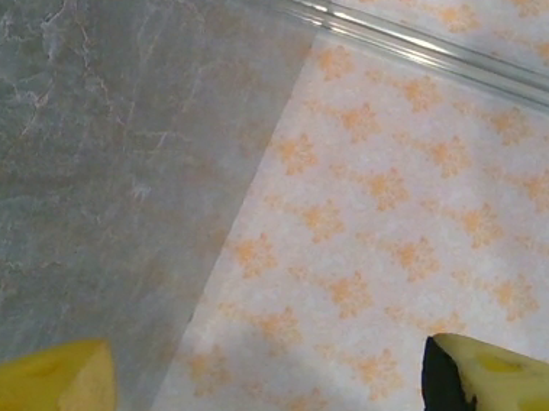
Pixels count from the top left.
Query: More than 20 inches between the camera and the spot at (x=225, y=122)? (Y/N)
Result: N
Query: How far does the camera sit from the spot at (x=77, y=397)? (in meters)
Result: Looks like 0.076 meters.
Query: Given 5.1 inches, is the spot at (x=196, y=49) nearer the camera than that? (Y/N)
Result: N
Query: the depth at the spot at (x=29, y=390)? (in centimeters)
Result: Somewhere near 7.5 centimeters.
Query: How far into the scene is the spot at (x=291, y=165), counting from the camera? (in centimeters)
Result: I'd say 74.0 centimeters.
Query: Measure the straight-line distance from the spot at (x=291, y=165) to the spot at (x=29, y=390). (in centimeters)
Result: My estimate is 67.2 centimeters.
